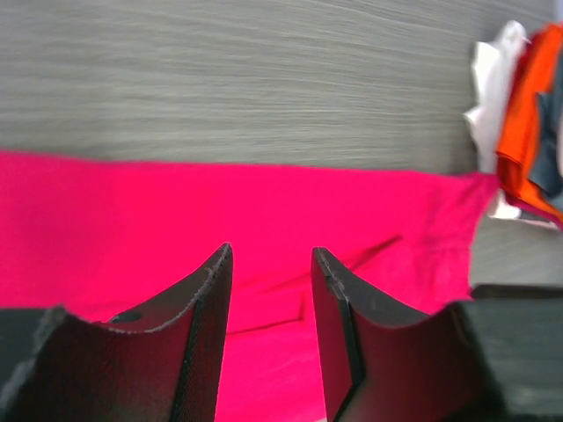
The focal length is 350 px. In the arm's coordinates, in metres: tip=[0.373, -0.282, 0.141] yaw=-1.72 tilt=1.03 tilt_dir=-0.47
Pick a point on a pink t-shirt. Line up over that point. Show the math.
Pink t-shirt: pixel (176, 211)
Spot straight below the gripper: (199, 248)
Gap right in the picture ≈ -0.017 m
Gap up in the picture ≈ 0.027 m
Picture right, in the arm's axes = (cos(yaw), sin(yaw)) = (cos(-1.72), sin(-1.72)) = (-0.149, -0.989)
Picture up, in the arm's axes = (-sin(yaw), cos(yaw)) = (0.989, -0.149)
Move = gap right × picture right + gap up × picture up = -0.017 × (-0.149, -0.989) + 0.027 × (0.989, -0.149) = (0.029, 0.013) m
Goal = tip + move = (0.373, -0.282) + (0.029, 0.013) = (0.402, -0.269) m
Length of the move = √(0.029² + 0.013²) = 0.032 m
Lined up before moving (within 0.02 m)? 0.032 ≥ 0.02, so no
